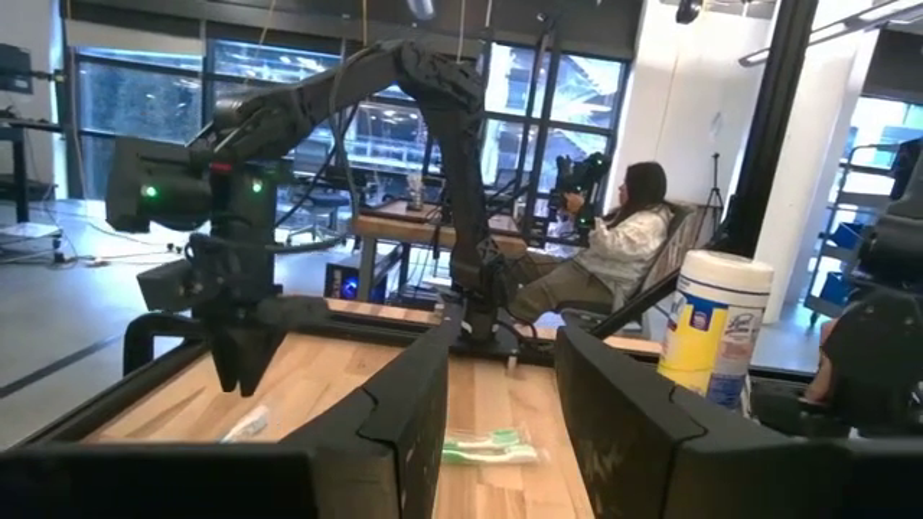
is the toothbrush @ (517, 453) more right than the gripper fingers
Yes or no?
yes

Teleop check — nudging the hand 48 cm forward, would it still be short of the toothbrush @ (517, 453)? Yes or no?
no

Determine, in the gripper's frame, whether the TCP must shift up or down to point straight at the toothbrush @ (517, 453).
down

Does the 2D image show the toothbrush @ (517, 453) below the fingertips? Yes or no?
yes

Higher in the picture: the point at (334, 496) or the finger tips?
the finger tips

